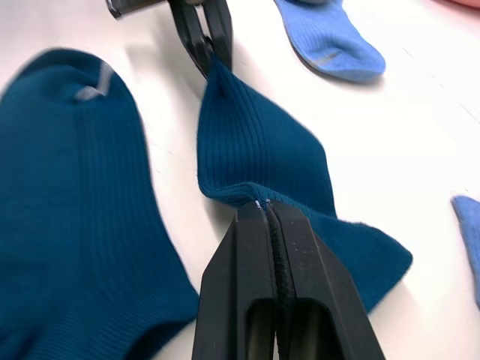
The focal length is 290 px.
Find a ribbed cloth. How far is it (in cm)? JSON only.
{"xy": [256, 150], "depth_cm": 15.2}
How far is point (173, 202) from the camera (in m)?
0.16
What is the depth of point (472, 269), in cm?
16.7
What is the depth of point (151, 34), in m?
0.24
